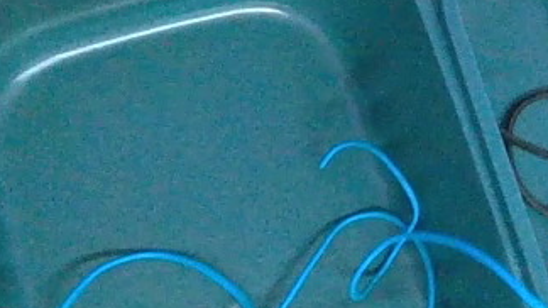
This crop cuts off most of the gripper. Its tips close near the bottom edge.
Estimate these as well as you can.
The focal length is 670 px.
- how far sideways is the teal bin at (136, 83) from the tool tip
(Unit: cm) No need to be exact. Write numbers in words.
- left six centimetres
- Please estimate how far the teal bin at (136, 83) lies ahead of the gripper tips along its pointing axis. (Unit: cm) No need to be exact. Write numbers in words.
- fifteen centimetres
